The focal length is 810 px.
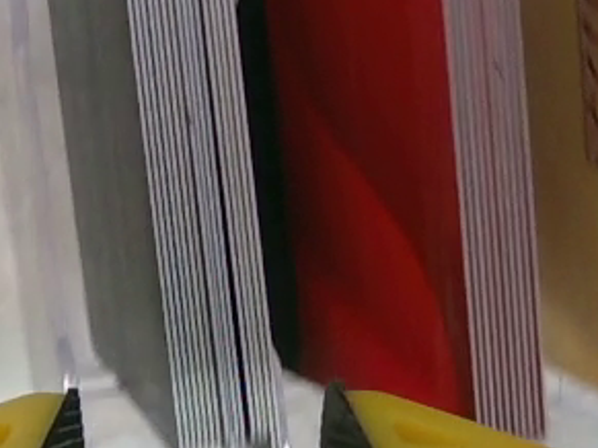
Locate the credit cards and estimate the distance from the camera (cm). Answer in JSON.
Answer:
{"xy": [362, 192], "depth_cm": 12.0}

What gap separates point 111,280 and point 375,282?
0.049 meters

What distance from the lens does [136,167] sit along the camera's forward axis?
0.377 feet

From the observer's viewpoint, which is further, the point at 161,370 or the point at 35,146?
the point at 35,146

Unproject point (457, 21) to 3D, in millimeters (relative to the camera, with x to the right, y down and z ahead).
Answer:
(20, -25, 102)

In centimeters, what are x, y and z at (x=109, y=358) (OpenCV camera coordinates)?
(-3.7, 2.6, 15.6)

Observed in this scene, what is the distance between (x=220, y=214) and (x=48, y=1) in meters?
0.070

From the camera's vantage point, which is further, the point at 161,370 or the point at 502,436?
the point at 161,370

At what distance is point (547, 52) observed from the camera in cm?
12.2

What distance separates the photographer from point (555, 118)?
124 mm

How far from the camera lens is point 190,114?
110 mm

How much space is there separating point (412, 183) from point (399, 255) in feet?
0.037

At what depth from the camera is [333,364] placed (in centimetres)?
13.6

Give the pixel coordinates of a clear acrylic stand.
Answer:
(17, 107)

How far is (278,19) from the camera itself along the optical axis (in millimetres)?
128

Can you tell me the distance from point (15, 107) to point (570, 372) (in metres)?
0.114

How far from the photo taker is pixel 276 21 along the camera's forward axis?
0.422 ft

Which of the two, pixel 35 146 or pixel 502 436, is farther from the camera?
pixel 35 146

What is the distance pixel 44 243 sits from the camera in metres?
0.169
